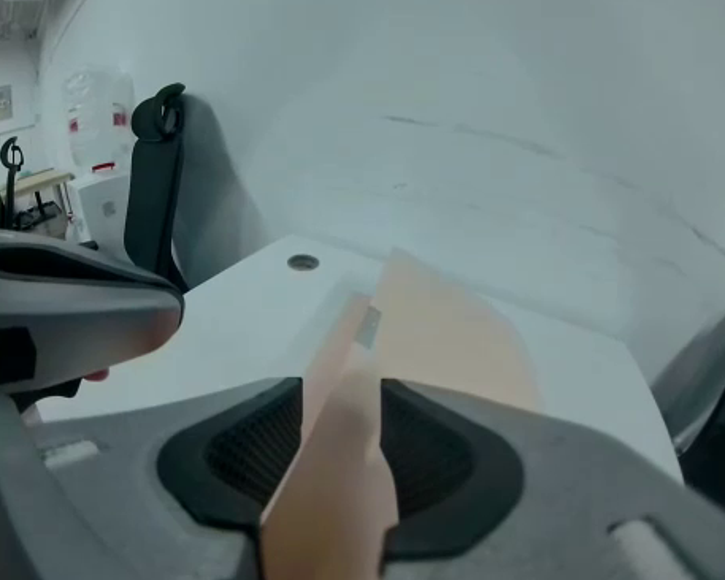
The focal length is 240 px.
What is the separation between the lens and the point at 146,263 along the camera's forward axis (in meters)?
0.56

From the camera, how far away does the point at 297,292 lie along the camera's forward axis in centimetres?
42.5

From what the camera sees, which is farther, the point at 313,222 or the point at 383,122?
the point at 313,222

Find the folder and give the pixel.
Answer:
(457, 327)

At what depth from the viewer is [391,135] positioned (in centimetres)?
41.1

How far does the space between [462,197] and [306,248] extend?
35.9 centimetres

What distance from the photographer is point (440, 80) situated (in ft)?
1.07

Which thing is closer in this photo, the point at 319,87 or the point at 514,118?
the point at 514,118

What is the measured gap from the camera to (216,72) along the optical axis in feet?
1.37

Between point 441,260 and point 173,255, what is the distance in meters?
1.13

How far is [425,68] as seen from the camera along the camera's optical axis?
0.32 m

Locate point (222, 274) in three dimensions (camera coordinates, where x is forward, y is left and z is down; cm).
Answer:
(42.0, 27.1, -2.4)

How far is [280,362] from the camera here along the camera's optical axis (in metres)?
0.31

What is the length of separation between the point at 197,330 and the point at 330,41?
600 mm

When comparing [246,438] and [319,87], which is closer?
[246,438]

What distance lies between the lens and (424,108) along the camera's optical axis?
0.36 metres

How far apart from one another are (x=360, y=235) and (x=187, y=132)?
26.21 inches

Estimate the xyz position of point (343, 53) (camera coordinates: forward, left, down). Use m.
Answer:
(0.339, 0.028, -0.469)
